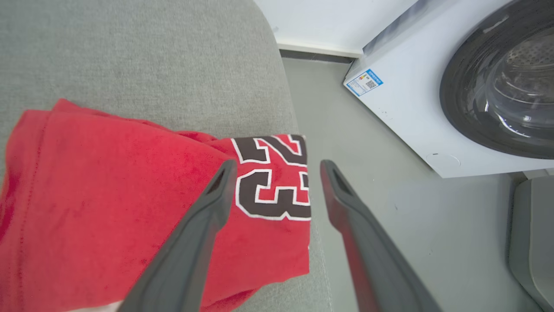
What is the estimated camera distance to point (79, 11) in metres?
0.174

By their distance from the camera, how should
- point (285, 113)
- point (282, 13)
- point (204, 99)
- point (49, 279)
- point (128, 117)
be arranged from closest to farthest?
point (49, 279) < point (128, 117) < point (204, 99) < point (285, 113) < point (282, 13)

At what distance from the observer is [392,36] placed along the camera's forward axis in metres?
0.617

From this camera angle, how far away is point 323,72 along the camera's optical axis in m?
0.764

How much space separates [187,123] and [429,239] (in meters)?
0.954

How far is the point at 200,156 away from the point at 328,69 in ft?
2.425

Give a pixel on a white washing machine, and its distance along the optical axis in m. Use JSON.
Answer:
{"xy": [411, 112], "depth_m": 0.732}

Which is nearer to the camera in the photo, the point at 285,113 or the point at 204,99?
the point at 204,99

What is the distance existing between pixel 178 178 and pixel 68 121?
77mm

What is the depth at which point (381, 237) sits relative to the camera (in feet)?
0.221

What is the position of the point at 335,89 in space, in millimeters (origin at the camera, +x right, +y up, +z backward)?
(214, 229, -768)

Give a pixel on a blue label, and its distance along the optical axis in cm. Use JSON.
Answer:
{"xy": [365, 82], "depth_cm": 72.8}

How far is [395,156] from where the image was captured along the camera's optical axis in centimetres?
81.2

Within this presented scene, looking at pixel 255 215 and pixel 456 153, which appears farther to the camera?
pixel 456 153

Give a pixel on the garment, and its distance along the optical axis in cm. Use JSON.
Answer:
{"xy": [108, 181], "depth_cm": 13.1}

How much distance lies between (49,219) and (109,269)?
0.146 feet

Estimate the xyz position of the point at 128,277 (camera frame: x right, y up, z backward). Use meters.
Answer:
(-0.093, -0.078, -0.130)

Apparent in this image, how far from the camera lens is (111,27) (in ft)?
0.598

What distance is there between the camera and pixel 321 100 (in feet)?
2.401

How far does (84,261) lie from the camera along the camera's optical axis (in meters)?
0.119
